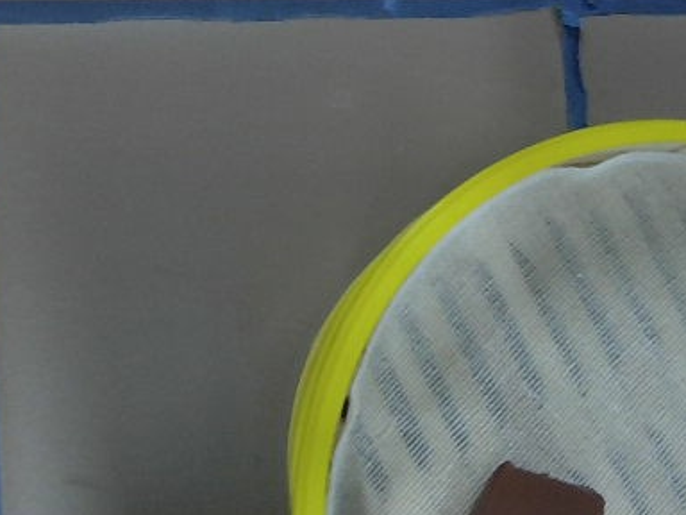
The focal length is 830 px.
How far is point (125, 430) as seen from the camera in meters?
0.335

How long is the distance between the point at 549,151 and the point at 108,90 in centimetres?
18.2

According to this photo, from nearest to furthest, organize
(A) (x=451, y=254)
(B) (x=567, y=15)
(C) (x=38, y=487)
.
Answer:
(A) (x=451, y=254) → (C) (x=38, y=487) → (B) (x=567, y=15)

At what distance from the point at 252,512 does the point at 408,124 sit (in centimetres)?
17.1

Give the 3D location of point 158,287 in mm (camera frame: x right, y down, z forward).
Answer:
(-74, 12, 339)

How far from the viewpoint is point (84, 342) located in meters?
0.337

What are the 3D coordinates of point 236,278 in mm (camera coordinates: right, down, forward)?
(-43, 8, 341)

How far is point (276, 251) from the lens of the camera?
1.122ft

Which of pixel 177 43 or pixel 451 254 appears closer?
pixel 451 254

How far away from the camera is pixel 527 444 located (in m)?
0.272

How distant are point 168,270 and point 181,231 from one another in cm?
1.7

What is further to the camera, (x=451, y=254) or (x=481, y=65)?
(x=481, y=65)

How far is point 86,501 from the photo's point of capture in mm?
333

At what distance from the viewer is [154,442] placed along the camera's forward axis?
336 mm

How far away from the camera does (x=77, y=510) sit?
33.2 cm

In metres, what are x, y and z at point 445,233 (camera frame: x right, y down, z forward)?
(0.033, -0.008, 0.260)

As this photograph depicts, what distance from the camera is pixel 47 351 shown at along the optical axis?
33.6 cm

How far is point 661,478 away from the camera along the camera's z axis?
0.273 meters

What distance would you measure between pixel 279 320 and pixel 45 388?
0.094 meters

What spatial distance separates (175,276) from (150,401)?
0.166 ft

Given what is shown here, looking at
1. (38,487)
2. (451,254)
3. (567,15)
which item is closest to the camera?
(451,254)

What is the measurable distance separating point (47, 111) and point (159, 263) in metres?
0.075
